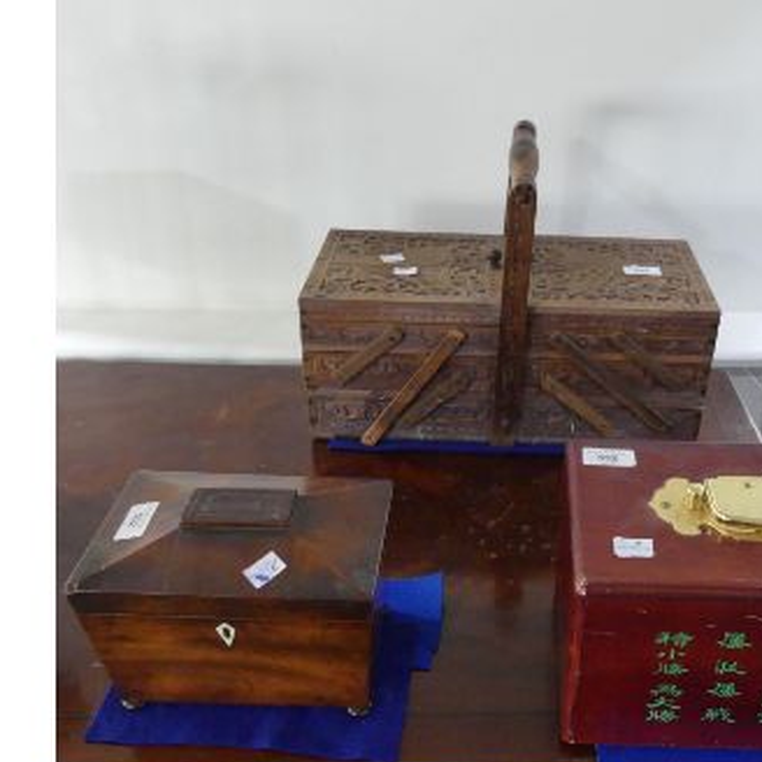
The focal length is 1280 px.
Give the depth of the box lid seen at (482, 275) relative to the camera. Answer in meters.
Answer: 1.20 m
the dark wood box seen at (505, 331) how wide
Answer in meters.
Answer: 0.38 m
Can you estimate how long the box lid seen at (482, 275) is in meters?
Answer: 0.37 m
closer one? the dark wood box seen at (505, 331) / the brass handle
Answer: the brass handle
